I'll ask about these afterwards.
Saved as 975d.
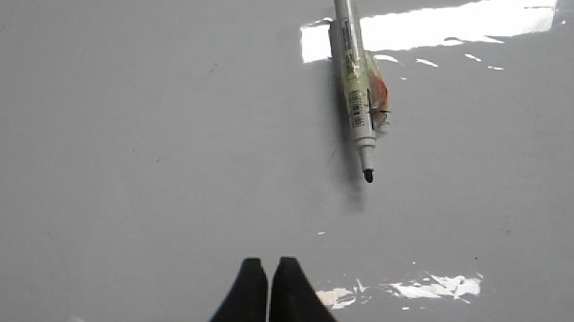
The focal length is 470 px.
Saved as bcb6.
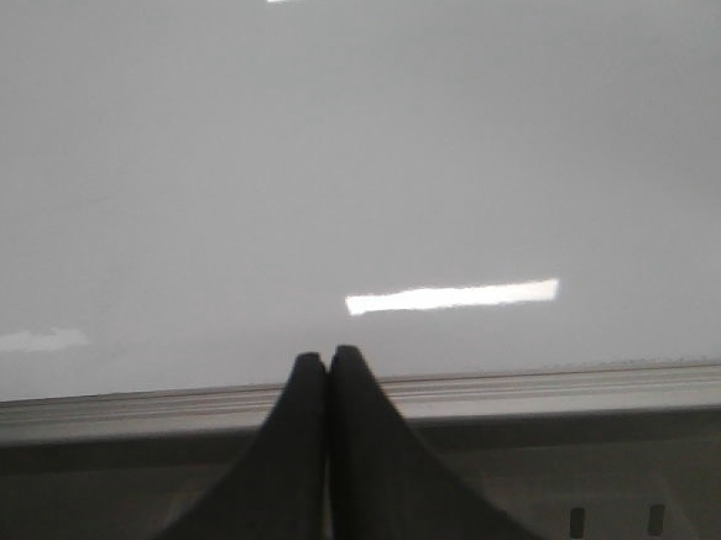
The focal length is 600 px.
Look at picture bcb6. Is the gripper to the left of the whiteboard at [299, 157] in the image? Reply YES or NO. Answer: NO
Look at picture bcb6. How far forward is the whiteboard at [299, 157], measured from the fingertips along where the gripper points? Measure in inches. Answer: roughly 6.9 inches
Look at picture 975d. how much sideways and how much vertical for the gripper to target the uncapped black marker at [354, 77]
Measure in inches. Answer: right: 2.2 inches and up: 0.7 inches
